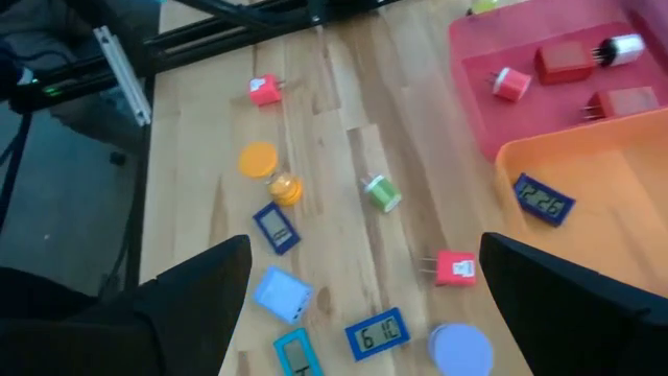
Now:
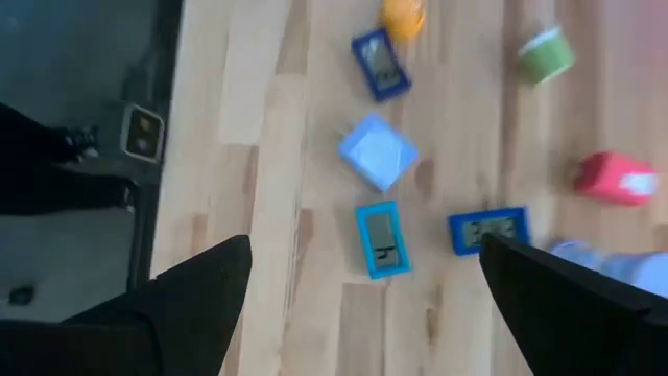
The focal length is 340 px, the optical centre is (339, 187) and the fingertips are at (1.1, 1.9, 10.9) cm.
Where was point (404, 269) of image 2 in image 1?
out of view
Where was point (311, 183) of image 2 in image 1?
[243, 329]
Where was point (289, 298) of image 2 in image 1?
out of view
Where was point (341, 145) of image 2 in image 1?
[254, 295]
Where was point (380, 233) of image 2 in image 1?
[297, 357]
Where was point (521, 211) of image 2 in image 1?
[396, 311]
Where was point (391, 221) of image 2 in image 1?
[303, 345]
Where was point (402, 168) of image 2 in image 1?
[303, 300]
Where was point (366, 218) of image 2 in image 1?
[283, 348]
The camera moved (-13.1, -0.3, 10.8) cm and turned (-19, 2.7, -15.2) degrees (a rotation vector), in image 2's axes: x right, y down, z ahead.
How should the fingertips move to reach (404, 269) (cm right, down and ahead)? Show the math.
Same point in image 1: out of view, so can't triangulate
Depth ≈ 28.3 cm
Right of the camera = (x - centre x) * depth / focal length = (404 - 339) * 28.3 / 340 = 5.4 cm
Down from the camera = (y - centre y) * depth / focal length = (269 - 187) * 28.3 / 340 = 6.8 cm
Offset = (right, down, depth) - fingertips = (5.4, 6.8, 28.3) - (1.1, 1.9, 10.9) = (4.3, 4.9, 17.4) cm
Would the fingertips close on that exact spot? no
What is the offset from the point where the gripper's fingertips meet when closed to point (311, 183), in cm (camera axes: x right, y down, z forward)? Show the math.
Same point in image 1: (243, 329)
Lens distortion: small
Corrected for the turn = (243, 329) rotated by (19, -2.7, 15.2) degrees = (214, 181)
Parallax in x = 214 - 311 = -97 px
Pixels from centre = 214 - 339 = -125 px
Depth = (focal length * move right - pixels from centre * move ahead) / parallax = (340 * (-13.1) - (-125) * 10.8) / (-97) = (-4454 - (-1350)) / (-97) = -3104 / (-97) = 32.0 cm
Right of the camera = (x - centre x) * depth / focal length = (311 - 339) * 32.0 / 340 = -2.6 cm
Down from the camera = (y - centre y) * depth / focal length = (183 - 187) * 32.0 / 340 = -0.4 cm
Offset = (right, down, depth) - fingertips = (-2.6, -0.4, 32.0) - (1.1, 1.9, 10.9) = (-3.7, -2.3, 21.1) cm
Would the fingertips close on that exact spot? no
